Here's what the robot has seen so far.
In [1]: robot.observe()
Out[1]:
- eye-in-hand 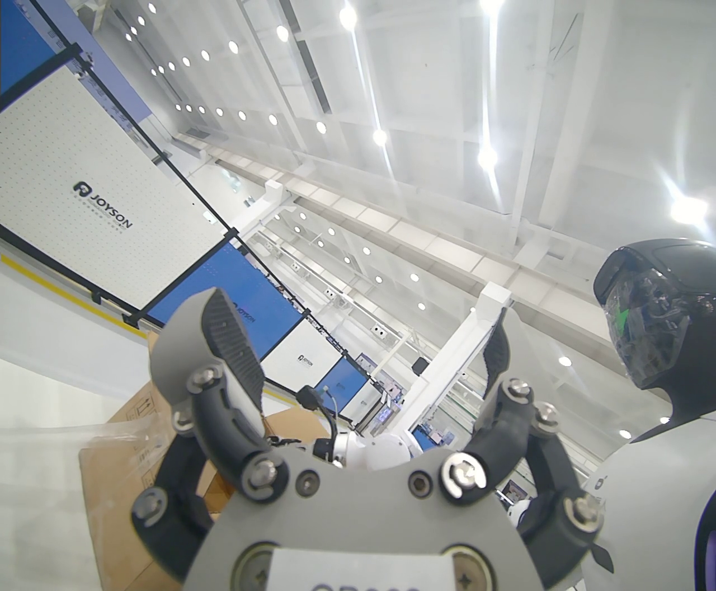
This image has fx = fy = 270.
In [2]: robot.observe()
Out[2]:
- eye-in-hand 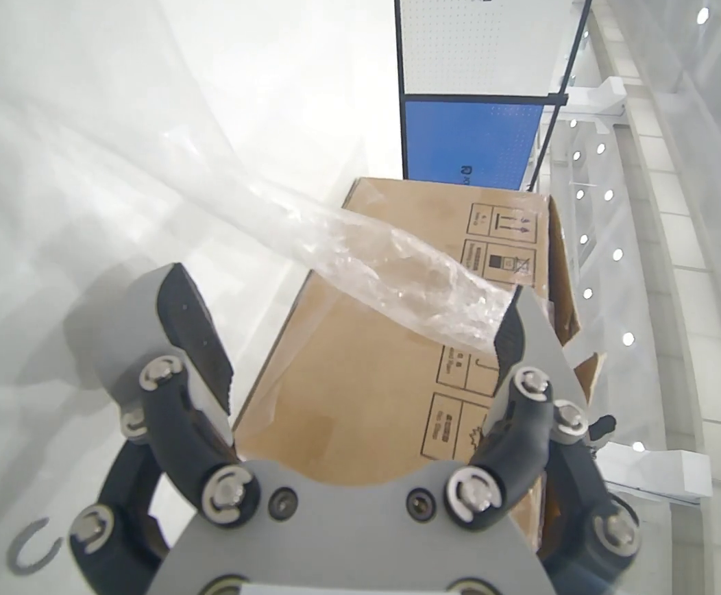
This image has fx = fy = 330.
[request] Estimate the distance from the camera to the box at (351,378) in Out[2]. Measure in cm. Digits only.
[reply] 21
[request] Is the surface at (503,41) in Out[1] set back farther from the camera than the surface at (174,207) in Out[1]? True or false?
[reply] True
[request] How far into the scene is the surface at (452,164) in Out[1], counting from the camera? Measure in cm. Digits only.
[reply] 831
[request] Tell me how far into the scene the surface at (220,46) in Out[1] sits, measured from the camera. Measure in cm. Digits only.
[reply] 938
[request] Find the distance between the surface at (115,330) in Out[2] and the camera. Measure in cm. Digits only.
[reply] 8
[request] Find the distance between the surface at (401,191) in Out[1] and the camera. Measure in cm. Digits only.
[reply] 1004
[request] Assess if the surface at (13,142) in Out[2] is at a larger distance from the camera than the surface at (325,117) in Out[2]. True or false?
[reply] False
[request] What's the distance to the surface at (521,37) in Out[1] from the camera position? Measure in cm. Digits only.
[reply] 501
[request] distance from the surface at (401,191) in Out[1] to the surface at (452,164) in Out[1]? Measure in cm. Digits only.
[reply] 221
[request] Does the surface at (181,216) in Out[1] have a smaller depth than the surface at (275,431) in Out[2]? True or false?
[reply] False
